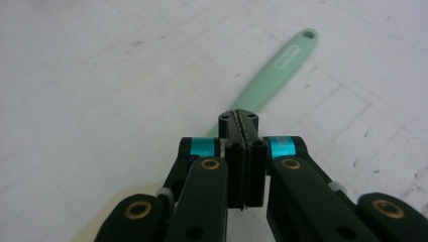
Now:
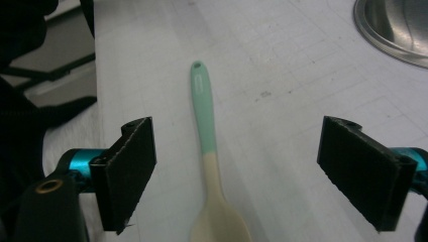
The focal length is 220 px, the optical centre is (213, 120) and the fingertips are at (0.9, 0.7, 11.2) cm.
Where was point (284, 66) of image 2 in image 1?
[155, 12]
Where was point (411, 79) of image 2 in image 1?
[275, 4]
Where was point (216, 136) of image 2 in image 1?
[81, 100]
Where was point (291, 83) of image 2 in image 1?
[164, 27]
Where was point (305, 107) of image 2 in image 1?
[180, 48]
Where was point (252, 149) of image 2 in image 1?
[125, 104]
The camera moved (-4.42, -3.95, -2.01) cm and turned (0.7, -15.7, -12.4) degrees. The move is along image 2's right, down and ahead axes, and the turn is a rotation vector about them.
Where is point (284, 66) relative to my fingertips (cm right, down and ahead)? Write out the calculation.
Match in image 1: (155, 12)
Lens distortion: small
Corrected for the turn = (155, 12) rotated by (-0.7, 15.7, 12.4) degrees = (240, 14)
Shift in y = 14 − 66 = -52 px
Pixels from centre = 14 − 120 = -106 px
Depth = (focal length × move down − pixels from centre × move ahead) ÷ shift = (220 × (-3.95) − (-106) × (-2.01)) ÷ (-52) = (-869 − 213.06) ÷ (-52) = -1082.06 ÷ (-52) = 20.8 cm
Right of the camera = (x − centre x) × depth ÷ focal length = (284 − 213) × 20.8 ÷ 220 = 6.7 cm
Down from the camera = (y − centre y) × depth ÷ focal length = (66 − 120) × 20.8 ÷ 220 = -5.1 cm
Offset = (right, down, depth) − fingertips = (6.7, -5.1, 20.8) − (0.9, 0.7, 11.2) = (5.8, -5.8, 9.6) cm
Between the fingers? no
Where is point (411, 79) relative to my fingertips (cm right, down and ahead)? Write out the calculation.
Match in image 1: (275, 4)
Lens distortion: small
Corrected for the turn = (275, 4) rotated by (-0.7, 15.7, 12.4) degrees = (375, 16)
Shift in y = 16 − 79 = -63 px
Pixels from centre = 16 − 120 = -104 px
Depth = (focal length × move down − pixels from centre × move ahead) ÷ shift = (220 × (-3.95) − (-104) × (-2.01)) ÷ (-63) = (-869 − 209.04) ÷ (-63) = -1078.04 ÷ (-63) = 17.1 cm
Right of the camera ≈ 15.5 cm
Down from the camera ≈ -3.3 cm
Offset = (right, down, depth) − fingertips = (15.5, -3.3, 17.1) − (0.9, 0.7, 11.2) = (14.6, -4.0, 5.9) cm
Between the fingers? no
